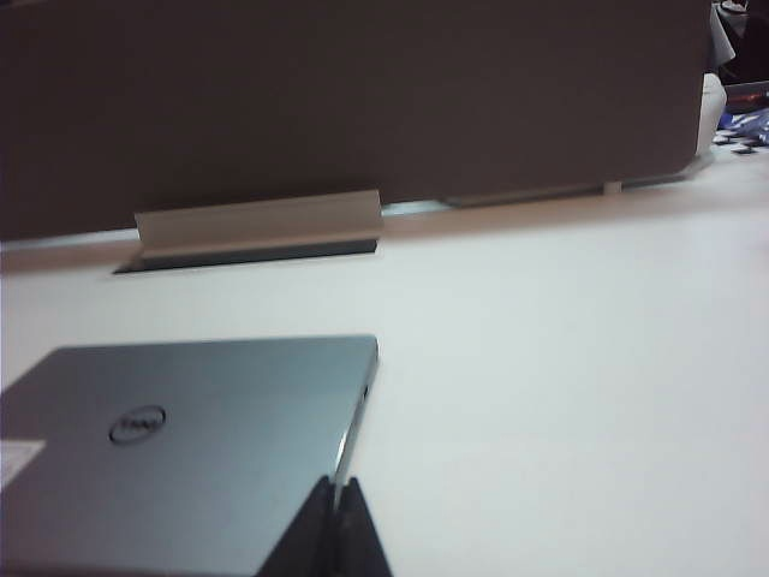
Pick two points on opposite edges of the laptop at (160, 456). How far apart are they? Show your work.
True size ≈ 23.5 cm
Edges: (31, 456), (351, 456)
Size in the image = 351 − 31 = 320 px
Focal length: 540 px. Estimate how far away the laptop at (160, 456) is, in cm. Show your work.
Depth = focal length × true size / size in the image = 540 × 23.5 / 320 = 39.7 cm
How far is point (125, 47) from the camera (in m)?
0.727
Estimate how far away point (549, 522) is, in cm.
31.1
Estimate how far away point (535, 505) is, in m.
0.323
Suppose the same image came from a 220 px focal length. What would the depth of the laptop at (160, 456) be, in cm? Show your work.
Depth = focal length × true size / size in the image = 220 × 23.5 / 320 = 16.2 cm
